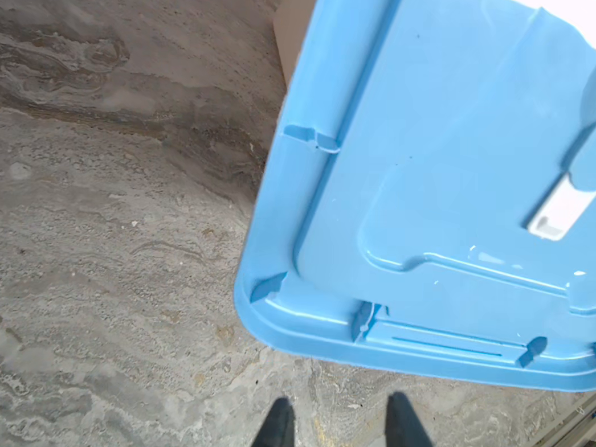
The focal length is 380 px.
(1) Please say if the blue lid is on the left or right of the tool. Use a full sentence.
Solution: The lateral correction needed for the blue lid is to the right.
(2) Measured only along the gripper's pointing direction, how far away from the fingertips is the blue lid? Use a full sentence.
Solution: The blue lid lies ahead of the gripper tips, along the gripper axis, by 5.6 cm.
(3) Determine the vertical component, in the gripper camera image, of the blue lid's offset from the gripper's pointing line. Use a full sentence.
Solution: To line the gripper up with the blue lid in its own frame, it must move 8.0 cm up.
